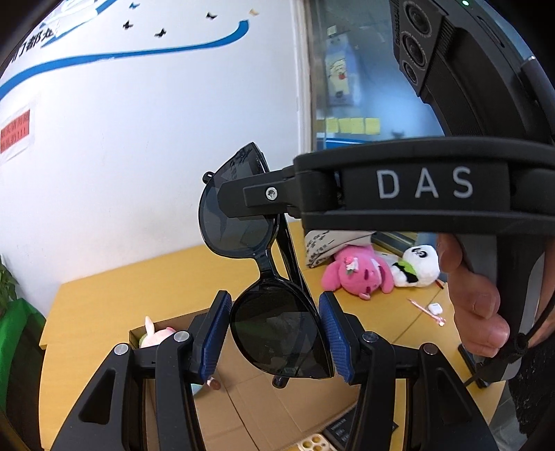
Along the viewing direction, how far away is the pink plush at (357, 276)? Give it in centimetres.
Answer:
It's roughly 56.0 cm from the lens.
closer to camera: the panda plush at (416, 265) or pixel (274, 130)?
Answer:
The closer one is the panda plush at (416, 265).
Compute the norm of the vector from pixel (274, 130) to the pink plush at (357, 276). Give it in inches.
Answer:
Approximately 28.6 in.
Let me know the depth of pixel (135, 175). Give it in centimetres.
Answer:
Depth: 66.9 cm.
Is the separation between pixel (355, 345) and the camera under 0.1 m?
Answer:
Yes
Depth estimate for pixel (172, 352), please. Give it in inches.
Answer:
The camera is 2.4 in from pixel (172, 352).
